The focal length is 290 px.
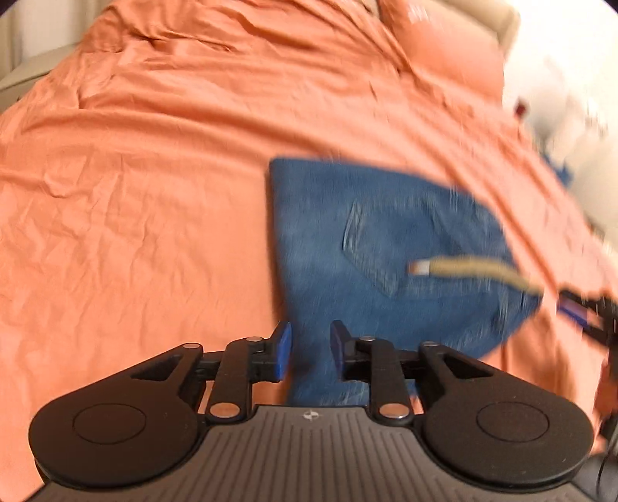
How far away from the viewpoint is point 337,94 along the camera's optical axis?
1.774 feet

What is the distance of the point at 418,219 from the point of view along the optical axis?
328 millimetres

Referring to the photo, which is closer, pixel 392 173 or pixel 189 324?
pixel 189 324

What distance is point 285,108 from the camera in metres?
0.449

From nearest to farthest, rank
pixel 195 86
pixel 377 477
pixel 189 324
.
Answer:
pixel 377 477 → pixel 189 324 → pixel 195 86

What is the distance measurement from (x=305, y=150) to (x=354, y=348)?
1.120ft

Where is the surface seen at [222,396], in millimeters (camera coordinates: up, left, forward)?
(-36, 22, 66)

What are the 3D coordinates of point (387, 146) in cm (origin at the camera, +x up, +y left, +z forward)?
(19.0, -14.0, 46.0)

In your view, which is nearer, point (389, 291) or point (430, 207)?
point (389, 291)

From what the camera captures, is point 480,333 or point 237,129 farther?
point 237,129

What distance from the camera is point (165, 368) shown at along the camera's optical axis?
8.1cm

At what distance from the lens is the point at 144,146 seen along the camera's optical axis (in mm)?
309

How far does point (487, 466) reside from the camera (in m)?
0.036

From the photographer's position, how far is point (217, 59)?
1.588 feet

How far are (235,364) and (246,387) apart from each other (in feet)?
0.046

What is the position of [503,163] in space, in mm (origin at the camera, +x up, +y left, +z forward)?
(240, -512, 595)

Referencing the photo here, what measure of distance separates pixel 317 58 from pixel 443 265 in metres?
0.644

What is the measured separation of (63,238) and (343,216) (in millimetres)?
314

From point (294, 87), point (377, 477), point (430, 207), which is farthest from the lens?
point (294, 87)

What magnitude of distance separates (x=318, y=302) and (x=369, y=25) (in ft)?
2.928

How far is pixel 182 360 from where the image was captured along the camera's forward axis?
8.2 cm

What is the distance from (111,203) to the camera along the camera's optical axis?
26.6cm

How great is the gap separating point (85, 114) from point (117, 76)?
0.612 feet
